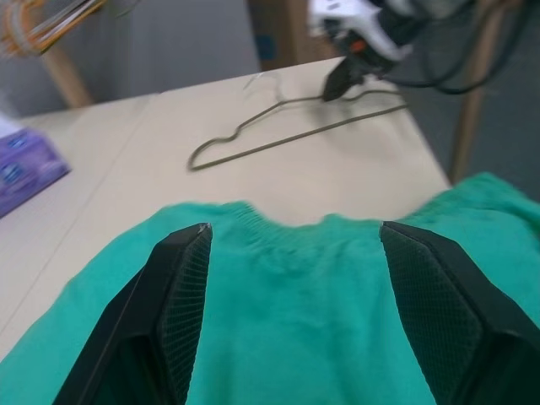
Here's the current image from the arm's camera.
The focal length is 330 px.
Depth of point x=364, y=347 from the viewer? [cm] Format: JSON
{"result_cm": 18.6}
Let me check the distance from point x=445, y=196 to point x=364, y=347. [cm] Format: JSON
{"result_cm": 12.8}
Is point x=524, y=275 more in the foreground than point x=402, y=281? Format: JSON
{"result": false}
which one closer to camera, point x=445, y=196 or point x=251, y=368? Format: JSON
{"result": "point x=251, y=368"}
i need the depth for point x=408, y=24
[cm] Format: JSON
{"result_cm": 29.6}
